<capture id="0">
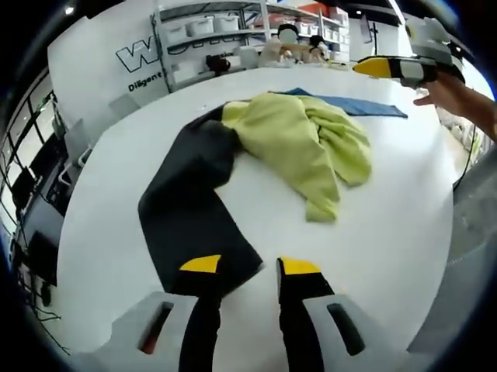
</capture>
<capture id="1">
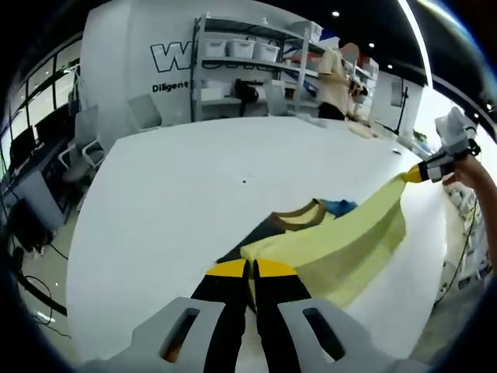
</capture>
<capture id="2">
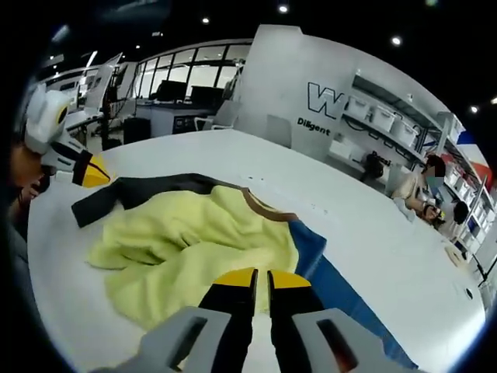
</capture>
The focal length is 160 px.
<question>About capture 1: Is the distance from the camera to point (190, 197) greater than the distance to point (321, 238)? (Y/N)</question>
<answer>Y</answer>
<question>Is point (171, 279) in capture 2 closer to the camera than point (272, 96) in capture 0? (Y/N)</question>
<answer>Y</answer>
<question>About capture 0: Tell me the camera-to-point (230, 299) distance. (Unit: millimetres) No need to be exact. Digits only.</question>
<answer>106</answer>
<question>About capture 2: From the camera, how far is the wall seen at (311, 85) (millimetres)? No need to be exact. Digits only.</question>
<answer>2040</answer>
